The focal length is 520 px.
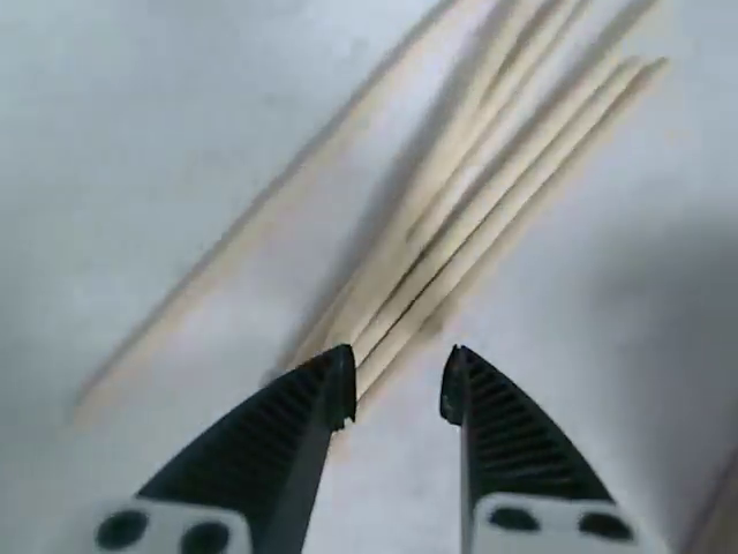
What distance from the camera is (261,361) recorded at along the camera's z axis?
0.516ft

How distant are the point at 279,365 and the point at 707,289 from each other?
0.426 feet

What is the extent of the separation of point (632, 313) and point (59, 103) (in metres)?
0.176

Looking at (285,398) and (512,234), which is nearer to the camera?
(285,398)

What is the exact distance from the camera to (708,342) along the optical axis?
0.520ft

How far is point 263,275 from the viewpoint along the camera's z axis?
0.153 meters

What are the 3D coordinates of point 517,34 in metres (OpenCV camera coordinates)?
(0.043, -0.066, 0.147)

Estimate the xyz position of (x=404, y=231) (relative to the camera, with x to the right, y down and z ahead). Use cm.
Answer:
(1.2, -1.1, 15.3)

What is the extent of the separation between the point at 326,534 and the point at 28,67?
163 mm

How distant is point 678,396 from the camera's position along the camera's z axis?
160mm

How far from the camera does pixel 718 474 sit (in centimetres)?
16.3

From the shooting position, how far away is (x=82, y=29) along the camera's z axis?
14.5 cm

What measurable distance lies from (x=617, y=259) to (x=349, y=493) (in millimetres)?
108

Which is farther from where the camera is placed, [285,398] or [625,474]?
[625,474]

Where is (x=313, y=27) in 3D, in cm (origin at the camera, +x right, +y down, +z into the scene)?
(-1.4, -6.8, 14.6)

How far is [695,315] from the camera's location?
0.157 metres

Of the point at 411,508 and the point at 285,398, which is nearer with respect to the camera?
the point at 285,398

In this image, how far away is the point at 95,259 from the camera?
0.152 metres

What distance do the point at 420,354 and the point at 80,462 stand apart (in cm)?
10.8

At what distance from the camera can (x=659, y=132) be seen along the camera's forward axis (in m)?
0.151

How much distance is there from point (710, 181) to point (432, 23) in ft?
0.304
